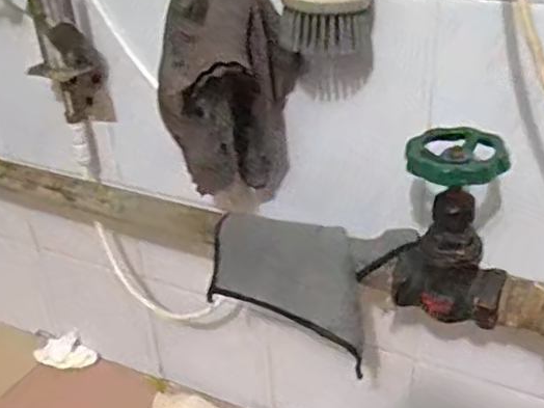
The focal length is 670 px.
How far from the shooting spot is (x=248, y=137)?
0.50 meters

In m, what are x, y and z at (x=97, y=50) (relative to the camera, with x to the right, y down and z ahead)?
(-0.151, -0.132, 0.596)

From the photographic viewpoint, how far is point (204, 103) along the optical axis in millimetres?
453

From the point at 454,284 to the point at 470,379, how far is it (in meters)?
0.17

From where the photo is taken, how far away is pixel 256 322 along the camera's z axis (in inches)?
26.60

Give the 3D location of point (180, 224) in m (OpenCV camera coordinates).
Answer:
(-0.079, 0.019, 0.583)

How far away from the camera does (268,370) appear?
2.267 feet

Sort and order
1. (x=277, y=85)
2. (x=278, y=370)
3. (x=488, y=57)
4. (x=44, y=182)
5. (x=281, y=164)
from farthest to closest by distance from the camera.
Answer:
(x=278, y=370)
(x=44, y=182)
(x=281, y=164)
(x=277, y=85)
(x=488, y=57)

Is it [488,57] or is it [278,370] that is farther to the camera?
[278,370]

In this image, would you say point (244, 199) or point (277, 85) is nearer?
point (277, 85)

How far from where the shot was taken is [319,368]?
2.184 feet

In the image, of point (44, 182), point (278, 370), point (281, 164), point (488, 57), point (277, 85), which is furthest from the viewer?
point (278, 370)

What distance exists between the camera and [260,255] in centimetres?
50.9

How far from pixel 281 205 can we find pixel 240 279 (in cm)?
9.1

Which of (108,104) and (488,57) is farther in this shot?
(108,104)

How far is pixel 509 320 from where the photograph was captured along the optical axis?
0.41 m

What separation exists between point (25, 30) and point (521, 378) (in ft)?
1.77

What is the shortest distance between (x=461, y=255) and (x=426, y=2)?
16.4 cm

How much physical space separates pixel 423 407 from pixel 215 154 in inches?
11.78

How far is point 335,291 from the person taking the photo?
18.20 inches

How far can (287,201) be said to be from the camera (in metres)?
0.57

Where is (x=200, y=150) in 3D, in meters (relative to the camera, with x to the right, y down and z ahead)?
(-0.052, -0.040, 0.504)

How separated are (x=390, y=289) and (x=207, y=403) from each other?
1.209ft
